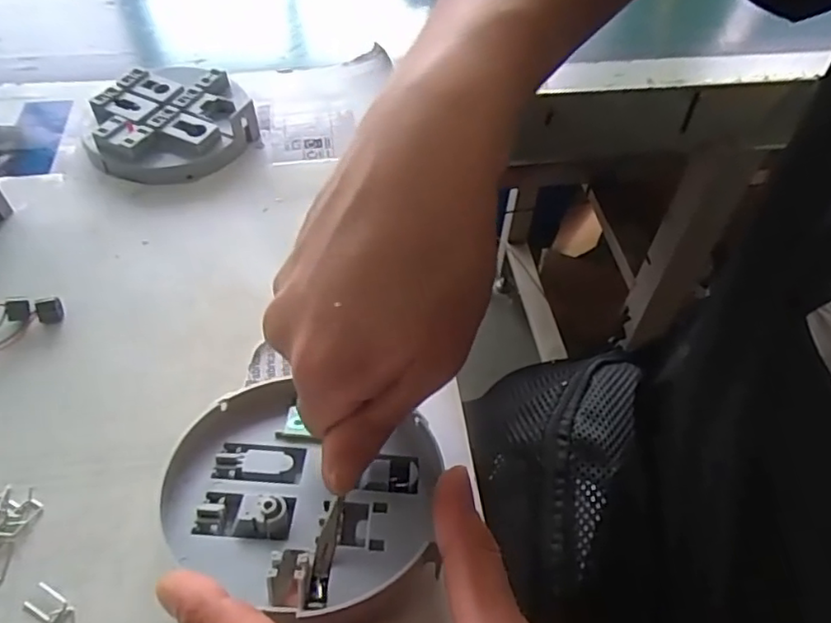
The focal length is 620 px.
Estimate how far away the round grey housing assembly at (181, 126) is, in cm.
39.6
